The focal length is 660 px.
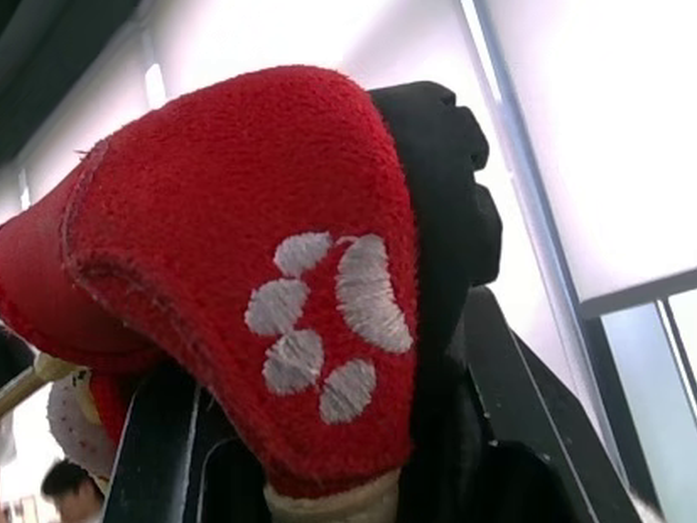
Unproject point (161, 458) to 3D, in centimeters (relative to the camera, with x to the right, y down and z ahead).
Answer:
(-1.9, 2.0, 6.4)

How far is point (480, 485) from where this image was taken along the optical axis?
0.220 ft

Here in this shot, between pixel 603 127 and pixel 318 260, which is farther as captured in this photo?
pixel 603 127

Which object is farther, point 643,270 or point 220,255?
point 643,270

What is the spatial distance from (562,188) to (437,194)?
46.83 inches

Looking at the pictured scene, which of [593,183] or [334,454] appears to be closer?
[334,454]

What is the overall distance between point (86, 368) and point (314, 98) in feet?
0.150

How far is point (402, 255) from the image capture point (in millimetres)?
59

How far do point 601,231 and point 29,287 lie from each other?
117.0cm

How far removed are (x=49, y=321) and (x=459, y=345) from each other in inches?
1.76

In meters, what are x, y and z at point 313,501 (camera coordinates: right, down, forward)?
(-0.003, 0.022, 0.061)

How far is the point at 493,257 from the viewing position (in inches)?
2.65

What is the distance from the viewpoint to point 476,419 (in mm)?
68

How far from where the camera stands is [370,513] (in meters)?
0.062

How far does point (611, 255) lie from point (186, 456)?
1.166m

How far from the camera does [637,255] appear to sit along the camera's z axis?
1.107 metres

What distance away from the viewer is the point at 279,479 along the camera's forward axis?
0.060 metres

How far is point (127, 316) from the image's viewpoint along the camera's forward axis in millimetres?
60

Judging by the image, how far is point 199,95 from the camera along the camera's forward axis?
0.212 feet

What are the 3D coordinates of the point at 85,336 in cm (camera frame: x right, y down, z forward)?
(-2.9, 0.8, 7.1)
